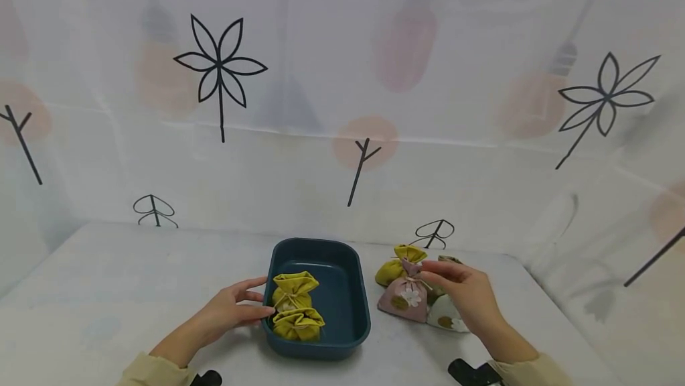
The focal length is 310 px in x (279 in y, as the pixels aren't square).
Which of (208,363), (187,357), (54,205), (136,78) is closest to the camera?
(187,357)

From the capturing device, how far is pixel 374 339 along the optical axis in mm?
523

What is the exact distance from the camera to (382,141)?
1.883 feet

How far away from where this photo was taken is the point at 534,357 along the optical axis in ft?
1.266

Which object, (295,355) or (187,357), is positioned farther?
(295,355)

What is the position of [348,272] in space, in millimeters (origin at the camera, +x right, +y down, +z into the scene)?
(10, 172, 617)

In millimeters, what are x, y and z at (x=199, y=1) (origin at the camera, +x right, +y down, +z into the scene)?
(-201, -298, 423)

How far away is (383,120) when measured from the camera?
1.814 feet

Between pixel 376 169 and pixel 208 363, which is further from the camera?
pixel 376 169

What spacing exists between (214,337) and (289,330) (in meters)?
0.103

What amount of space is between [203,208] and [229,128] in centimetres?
22.3

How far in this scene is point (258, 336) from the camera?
1.600ft

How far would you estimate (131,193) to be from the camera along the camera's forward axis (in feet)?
2.010

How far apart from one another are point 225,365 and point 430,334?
13.14 inches

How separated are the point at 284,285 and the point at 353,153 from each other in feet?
0.925

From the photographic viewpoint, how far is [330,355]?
0.466 metres

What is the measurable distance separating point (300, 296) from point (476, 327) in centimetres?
24.9

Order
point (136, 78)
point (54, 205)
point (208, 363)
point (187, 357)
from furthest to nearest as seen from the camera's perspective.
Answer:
point (54, 205) > point (136, 78) > point (208, 363) > point (187, 357)

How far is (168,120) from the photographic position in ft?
1.715

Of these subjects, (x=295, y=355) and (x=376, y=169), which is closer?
(x=295, y=355)

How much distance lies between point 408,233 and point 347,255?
6.58 inches

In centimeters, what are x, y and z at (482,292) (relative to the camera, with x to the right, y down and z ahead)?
(18.4, 14.6, 44.1)

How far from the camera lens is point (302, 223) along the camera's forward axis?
692mm
